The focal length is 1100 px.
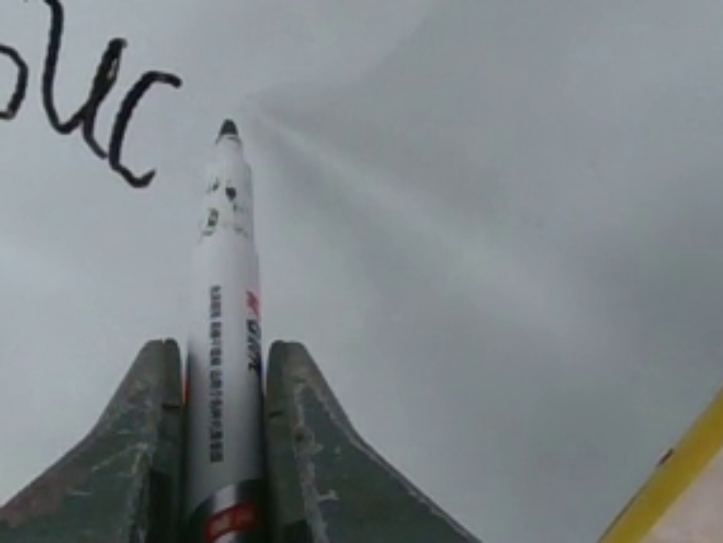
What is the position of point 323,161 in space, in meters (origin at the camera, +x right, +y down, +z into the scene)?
(-0.007, -0.020, 0.198)

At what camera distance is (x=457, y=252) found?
0.201 meters

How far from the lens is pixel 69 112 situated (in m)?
0.214

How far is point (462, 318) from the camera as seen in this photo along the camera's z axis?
21.1 centimetres

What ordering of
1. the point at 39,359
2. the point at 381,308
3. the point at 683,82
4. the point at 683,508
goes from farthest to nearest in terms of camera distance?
the point at 683,508, the point at 39,359, the point at 381,308, the point at 683,82

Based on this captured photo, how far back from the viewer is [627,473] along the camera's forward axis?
0.727ft

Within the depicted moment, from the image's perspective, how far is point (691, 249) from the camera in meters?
0.183

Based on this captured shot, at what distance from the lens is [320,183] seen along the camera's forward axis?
0.661 ft

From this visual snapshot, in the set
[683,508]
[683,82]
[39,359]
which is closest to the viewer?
[683,82]

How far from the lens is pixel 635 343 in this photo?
0.199 meters

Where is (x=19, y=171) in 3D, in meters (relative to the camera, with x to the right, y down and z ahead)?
(-0.074, -0.022, 0.231)

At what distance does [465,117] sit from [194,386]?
0.262ft

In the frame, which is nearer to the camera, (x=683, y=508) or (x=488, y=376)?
(x=488, y=376)

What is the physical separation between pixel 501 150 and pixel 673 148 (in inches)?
1.08

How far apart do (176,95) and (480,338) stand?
0.074 meters

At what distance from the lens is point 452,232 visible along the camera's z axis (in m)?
0.198

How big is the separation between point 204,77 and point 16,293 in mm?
93

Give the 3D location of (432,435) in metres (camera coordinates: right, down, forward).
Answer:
(0.014, 0.034, 0.235)

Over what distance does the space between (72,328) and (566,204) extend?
0.129m

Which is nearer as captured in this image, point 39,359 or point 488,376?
point 488,376

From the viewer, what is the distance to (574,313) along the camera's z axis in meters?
0.200

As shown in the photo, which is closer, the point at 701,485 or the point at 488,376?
the point at 488,376

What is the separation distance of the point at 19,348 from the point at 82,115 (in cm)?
8.6
